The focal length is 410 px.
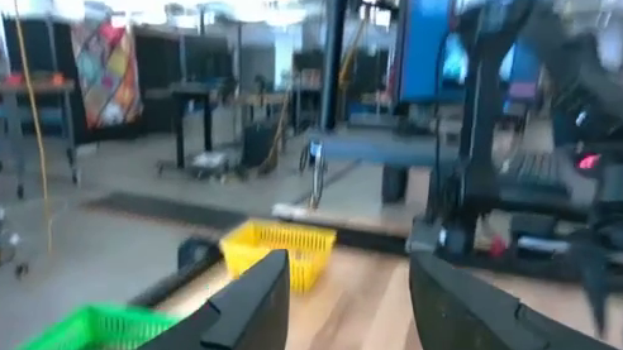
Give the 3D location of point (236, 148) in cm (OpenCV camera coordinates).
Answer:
(-89.7, -31.0, 490.9)

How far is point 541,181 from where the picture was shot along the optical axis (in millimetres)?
897

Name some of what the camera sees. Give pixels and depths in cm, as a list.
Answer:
- green bin (95,327): 42.6 cm
- yellow bin (304,265): 55.9 cm

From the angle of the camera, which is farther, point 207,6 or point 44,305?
point 207,6

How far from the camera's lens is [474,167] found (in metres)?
0.64

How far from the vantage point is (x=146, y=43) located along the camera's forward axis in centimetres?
555.7

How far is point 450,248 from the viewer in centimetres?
68.7

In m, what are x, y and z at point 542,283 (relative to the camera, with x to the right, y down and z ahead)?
(0.357, 0.169, 0.620)

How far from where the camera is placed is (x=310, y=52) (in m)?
5.12

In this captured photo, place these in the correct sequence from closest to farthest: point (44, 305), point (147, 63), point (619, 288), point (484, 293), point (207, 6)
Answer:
1. point (484, 293)
2. point (619, 288)
3. point (44, 305)
4. point (207, 6)
5. point (147, 63)

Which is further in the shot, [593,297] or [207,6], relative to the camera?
[207,6]

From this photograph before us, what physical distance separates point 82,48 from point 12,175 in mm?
1829

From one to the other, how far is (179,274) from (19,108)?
4.14m

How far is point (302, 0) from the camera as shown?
4.99m

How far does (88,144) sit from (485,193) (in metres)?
5.58

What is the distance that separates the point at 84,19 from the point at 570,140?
5.70m

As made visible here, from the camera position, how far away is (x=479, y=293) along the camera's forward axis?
3.05 inches

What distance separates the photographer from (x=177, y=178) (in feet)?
14.07
